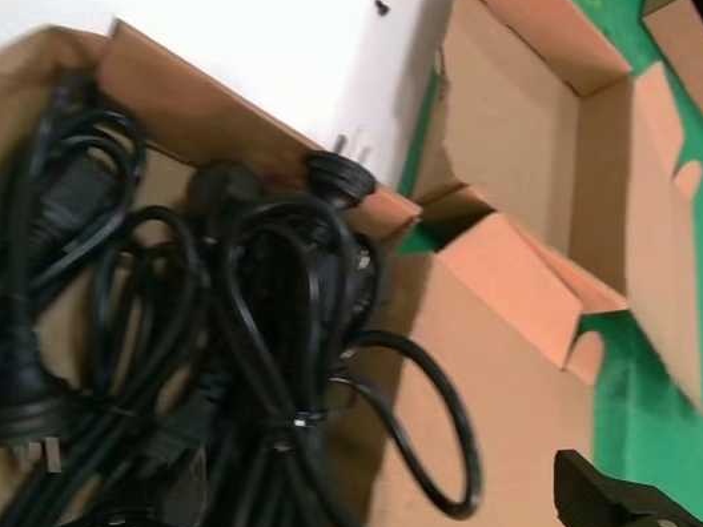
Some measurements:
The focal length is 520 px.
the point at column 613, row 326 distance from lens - 18.1 inches
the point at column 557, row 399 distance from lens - 15.6 inches
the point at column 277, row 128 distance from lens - 9.5 inches
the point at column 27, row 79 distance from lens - 8.2 inches
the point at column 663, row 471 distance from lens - 18.4 inches
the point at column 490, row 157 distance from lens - 16.6 inches
